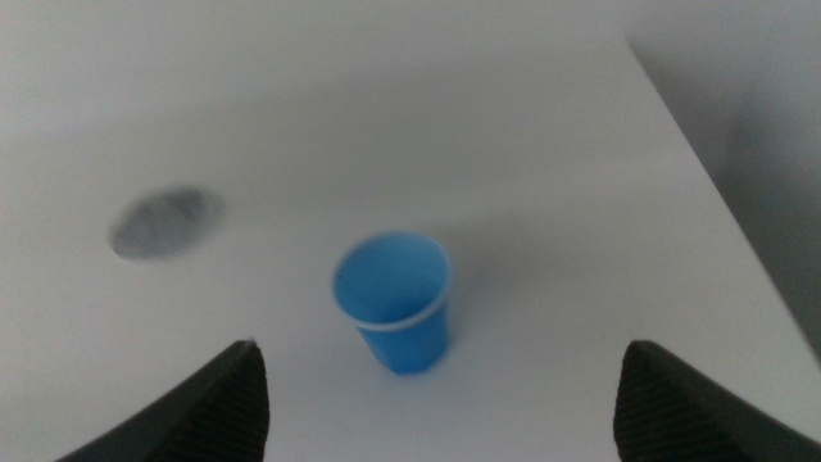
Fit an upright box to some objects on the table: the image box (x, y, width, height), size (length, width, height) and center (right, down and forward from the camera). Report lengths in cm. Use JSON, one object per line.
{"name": "blue plastic cup", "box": [334, 232, 118, 143], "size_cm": [6.7, 6.3, 7.4], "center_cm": [-0.4, 5.1, 34.7]}

